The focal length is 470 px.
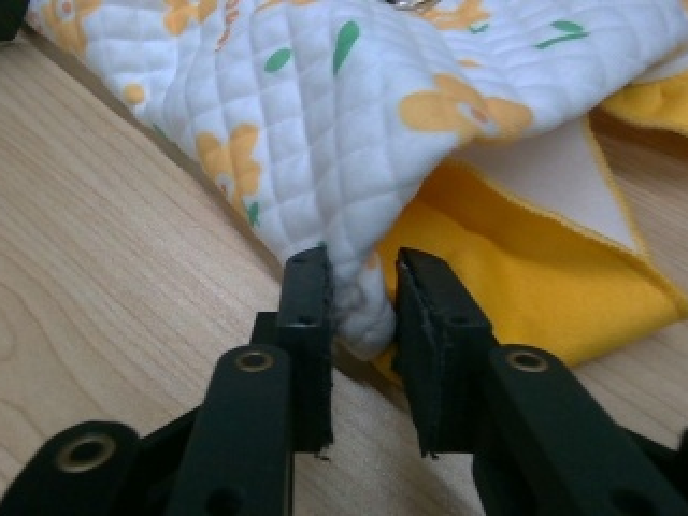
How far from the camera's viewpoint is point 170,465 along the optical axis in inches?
2.37

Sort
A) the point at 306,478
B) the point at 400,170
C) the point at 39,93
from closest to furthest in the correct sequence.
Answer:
the point at 400,170, the point at 306,478, the point at 39,93

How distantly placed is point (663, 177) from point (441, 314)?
0.111 meters

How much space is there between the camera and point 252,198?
0.099 meters

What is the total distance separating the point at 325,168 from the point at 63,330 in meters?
0.081

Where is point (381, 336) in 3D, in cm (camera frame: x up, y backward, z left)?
(-1.5, -9.1, -0.7)

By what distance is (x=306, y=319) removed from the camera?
0.238ft

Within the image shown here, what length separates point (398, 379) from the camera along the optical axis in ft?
0.320

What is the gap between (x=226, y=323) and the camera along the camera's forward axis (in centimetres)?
11.7

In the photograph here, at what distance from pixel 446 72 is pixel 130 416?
3.93 inches

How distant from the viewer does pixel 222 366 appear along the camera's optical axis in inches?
2.55

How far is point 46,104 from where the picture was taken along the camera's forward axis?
15.9 centimetres

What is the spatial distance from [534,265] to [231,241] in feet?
0.255

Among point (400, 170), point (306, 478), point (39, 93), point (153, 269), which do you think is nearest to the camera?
point (400, 170)

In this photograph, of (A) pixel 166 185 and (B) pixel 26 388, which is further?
(A) pixel 166 185

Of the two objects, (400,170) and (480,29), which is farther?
(480,29)

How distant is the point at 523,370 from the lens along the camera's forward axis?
6.7cm

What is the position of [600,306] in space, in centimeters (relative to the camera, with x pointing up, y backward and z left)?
(-0.9, -9.2, -4.9)

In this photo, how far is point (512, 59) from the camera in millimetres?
98

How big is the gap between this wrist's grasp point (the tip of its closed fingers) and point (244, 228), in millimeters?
41

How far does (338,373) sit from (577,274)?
52 mm

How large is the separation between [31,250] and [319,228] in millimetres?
91

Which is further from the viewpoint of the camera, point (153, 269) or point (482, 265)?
point (153, 269)

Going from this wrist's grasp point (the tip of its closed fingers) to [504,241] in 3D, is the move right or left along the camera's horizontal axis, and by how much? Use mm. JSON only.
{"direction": "right", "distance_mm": 30}

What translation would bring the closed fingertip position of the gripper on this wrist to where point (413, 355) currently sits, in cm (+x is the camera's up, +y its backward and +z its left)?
(-1.1, 3.0, -0.8)

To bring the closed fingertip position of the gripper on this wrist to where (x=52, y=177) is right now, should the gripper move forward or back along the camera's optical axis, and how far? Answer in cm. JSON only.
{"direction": "forward", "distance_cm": 2.9}

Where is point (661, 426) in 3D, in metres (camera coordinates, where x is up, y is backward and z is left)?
(-0.037, -0.105, -0.070)
